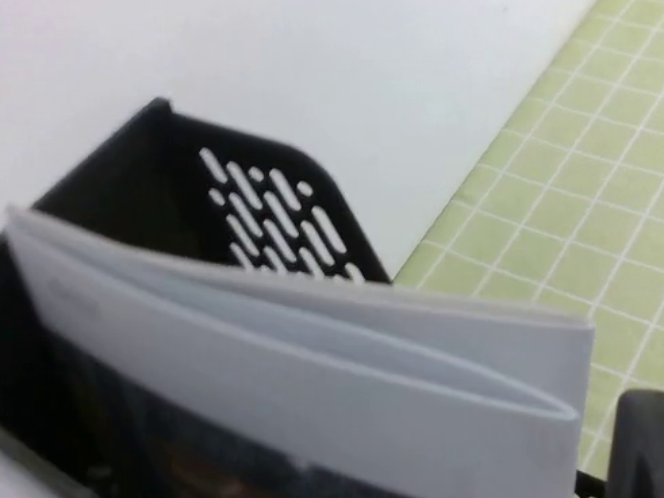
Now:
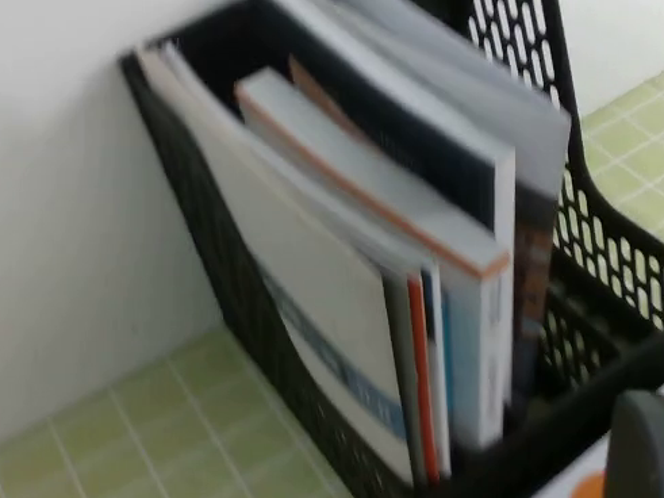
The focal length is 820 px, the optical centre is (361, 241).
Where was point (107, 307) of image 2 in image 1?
out of view
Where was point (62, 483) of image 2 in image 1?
out of view
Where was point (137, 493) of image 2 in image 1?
out of view
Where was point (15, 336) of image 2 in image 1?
out of view
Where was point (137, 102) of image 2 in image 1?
out of view
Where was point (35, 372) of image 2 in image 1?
out of view
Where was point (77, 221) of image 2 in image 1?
out of view
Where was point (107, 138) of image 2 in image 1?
out of view
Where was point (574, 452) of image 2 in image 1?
out of view
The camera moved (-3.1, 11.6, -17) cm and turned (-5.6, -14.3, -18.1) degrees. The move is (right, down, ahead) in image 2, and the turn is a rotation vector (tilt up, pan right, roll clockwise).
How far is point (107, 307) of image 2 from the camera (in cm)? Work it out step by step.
Same point in image 1: out of view, so can't triangulate
Estimated depth ≈ 61.4 cm
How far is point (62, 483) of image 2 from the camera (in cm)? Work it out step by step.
Same point in image 1: out of view, so can't triangulate
Estimated depth ≈ 60.7 cm
